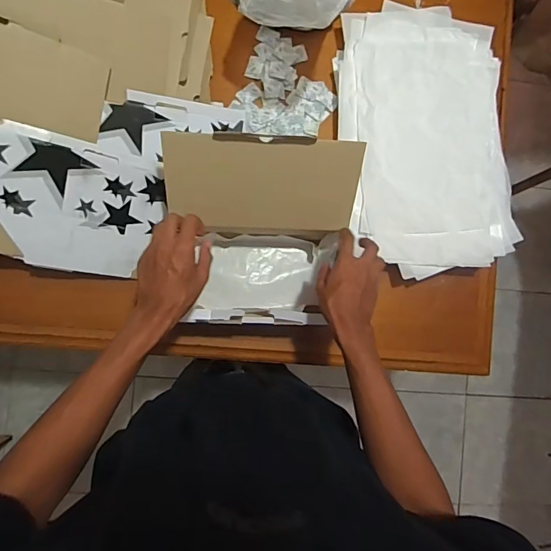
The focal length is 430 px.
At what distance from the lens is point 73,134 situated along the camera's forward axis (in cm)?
63.4

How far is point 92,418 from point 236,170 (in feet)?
1.25

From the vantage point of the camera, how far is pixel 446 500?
1.497 ft

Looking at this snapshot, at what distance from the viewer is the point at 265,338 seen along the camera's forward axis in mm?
751

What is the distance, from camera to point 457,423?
1.51 meters

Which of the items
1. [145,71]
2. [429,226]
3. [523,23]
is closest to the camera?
[145,71]

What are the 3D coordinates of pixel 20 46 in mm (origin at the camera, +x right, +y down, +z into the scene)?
(-344, -310, 575)

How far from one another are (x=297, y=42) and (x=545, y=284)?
1.38 meters

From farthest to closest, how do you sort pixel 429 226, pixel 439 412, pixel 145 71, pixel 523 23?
1. pixel 439 412
2. pixel 523 23
3. pixel 429 226
4. pixel 145 71

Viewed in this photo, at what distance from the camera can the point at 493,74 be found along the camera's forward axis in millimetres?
768

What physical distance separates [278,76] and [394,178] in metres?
0.27

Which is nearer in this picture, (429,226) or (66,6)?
(66,6)

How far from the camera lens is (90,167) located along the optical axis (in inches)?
24.90

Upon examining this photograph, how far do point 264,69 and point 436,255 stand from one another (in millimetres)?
443

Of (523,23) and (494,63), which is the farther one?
(523,23)

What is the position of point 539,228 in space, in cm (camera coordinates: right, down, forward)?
(100.2, -17.9, 161.6)

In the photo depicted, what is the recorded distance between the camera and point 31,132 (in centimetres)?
59.1

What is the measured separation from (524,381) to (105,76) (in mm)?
1728

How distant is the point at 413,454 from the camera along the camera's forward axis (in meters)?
0.48

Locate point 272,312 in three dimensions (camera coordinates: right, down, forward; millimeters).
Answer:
(-5, 57, 654)

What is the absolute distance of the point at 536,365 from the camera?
1.61 m

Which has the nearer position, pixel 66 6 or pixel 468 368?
pixel 66 6

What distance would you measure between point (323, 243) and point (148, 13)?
0.45 metres
